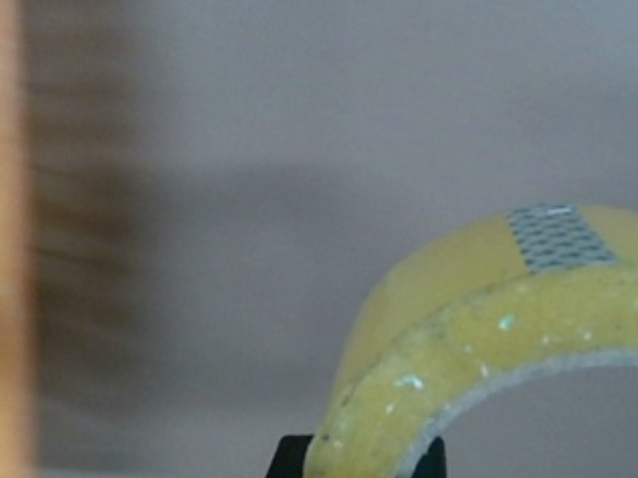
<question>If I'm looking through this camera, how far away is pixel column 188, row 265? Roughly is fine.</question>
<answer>371 millimetres</answer>
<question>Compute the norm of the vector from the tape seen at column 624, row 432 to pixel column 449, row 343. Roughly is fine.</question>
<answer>293 millimetres</answer>
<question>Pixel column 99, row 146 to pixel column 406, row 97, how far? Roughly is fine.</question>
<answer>138 millimetres</answer>
